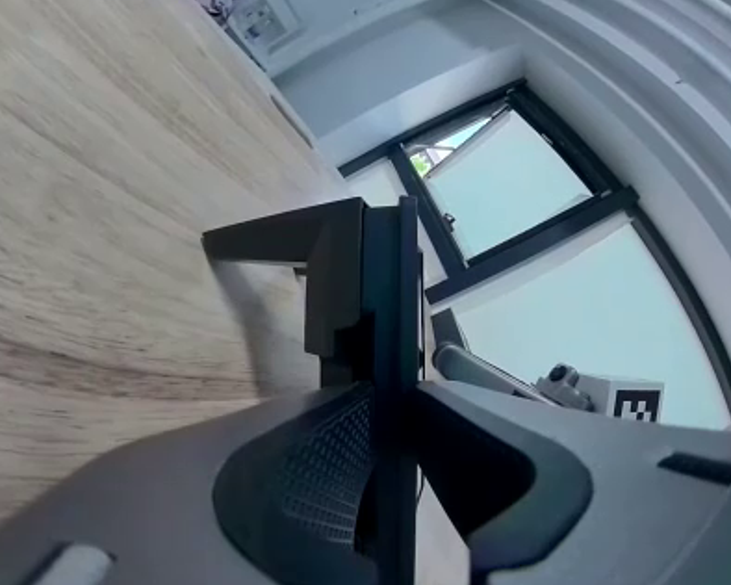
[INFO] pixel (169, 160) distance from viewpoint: 5.5in
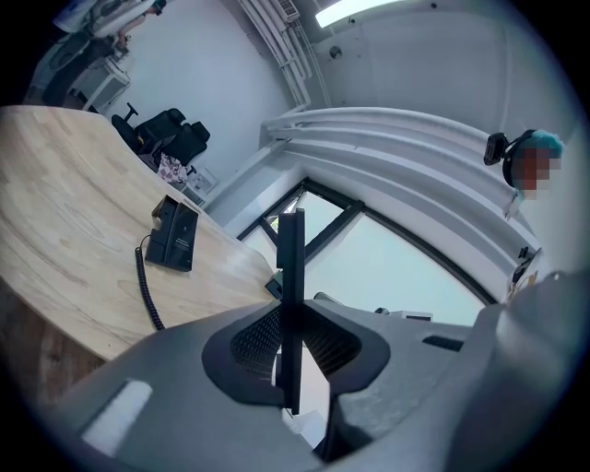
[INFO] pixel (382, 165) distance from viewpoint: 42.2in
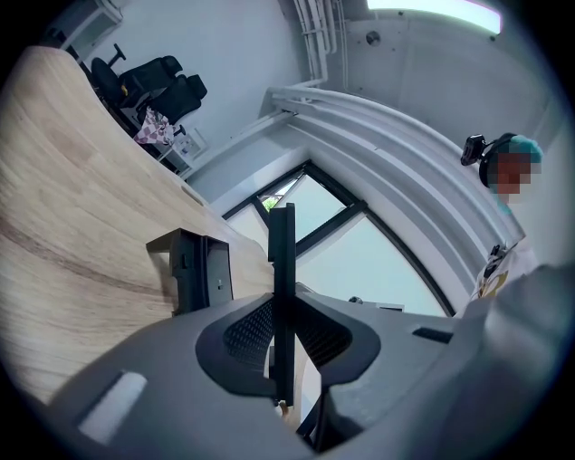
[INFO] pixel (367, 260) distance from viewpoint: 45.2in
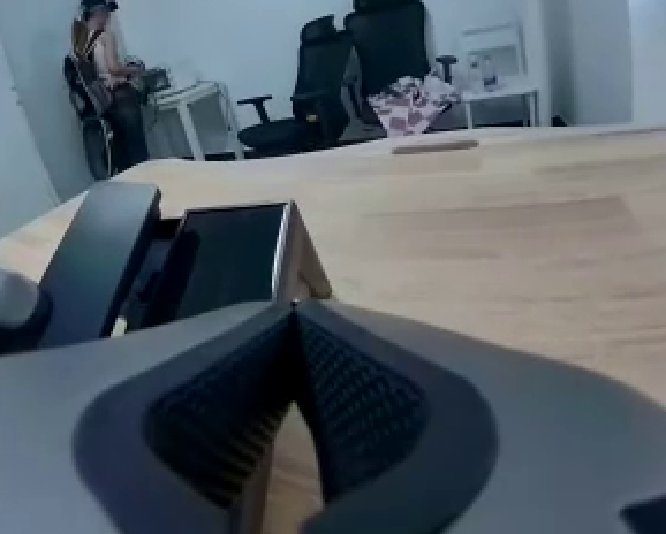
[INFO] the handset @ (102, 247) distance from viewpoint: 6.9in
